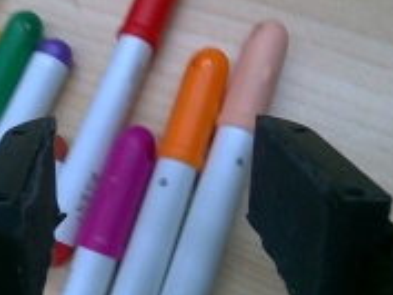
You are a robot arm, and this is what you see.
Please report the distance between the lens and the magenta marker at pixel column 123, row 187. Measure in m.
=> 0.170 m
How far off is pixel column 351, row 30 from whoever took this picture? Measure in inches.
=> 8.0 in
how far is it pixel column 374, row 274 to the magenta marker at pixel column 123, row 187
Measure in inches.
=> 4.1 in
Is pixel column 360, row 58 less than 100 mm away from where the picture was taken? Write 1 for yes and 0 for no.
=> 0
